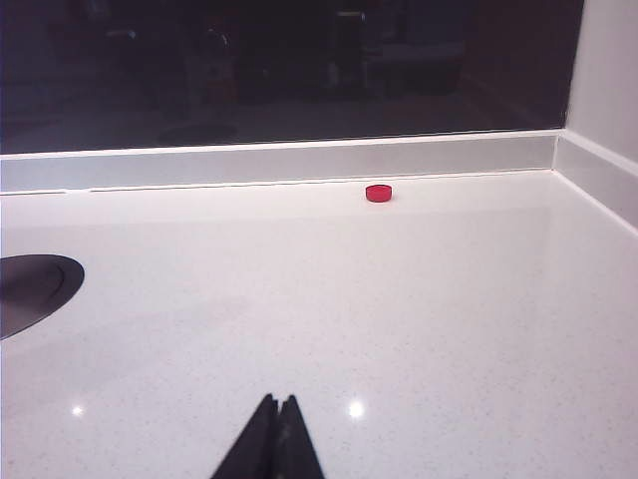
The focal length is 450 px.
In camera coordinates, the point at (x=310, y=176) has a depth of 63 cm.
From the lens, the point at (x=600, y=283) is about 36 cm away.
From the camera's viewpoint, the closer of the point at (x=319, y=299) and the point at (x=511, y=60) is the point at (x=319, y=299).
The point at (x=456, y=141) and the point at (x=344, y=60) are 18 cm apart.
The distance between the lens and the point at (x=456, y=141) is 61 cm.
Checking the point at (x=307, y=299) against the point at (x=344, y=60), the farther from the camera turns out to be the point at (x=344, y=60).
